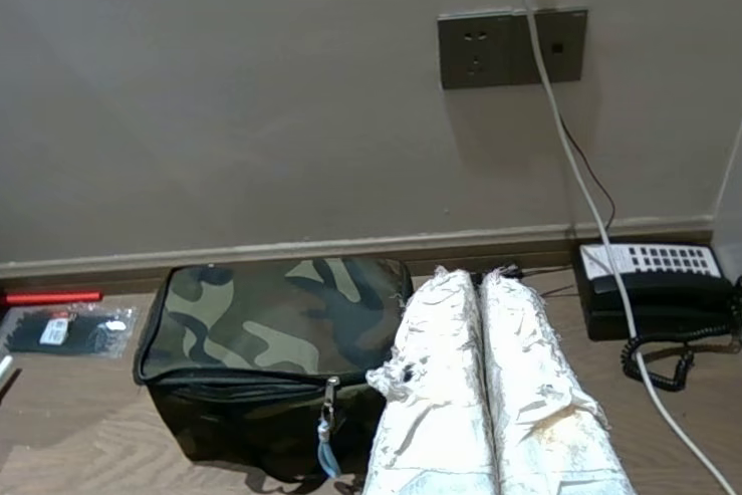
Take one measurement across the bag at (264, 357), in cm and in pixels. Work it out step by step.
Physical size ≈ 25.8 cm
Opposite edges: (240, 463), (288, 260)
Apparent size = √((288 − 240)² + (463 − 260)²) = 209 px
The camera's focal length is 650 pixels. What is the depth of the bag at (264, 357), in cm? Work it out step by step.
Distance = focal length × physical size ÷ apparent size = 650 × 25.8 ÷ 209 = 80.2 cm
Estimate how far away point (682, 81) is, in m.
0.807
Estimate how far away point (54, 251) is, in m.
1.016
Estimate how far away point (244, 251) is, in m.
1.014
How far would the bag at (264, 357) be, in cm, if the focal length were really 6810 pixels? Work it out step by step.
Distance = focal length × physical size ÷ apparent size = 6810 × 25.8 ÷ 209 = 840.7 cm
